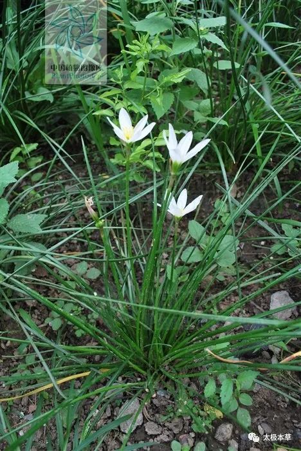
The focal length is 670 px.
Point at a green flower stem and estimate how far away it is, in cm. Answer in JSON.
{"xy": [129, 221], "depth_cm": 65.9}
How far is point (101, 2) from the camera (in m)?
0.93
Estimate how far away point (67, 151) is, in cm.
100.4
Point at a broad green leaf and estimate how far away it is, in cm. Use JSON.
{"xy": [26, 223], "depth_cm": 78.5}
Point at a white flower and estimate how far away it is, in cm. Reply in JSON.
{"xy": [129, 129], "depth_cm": 63.7}
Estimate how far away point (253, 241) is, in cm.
87.3
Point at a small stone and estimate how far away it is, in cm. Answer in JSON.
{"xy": [128, 411], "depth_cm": 72.8}
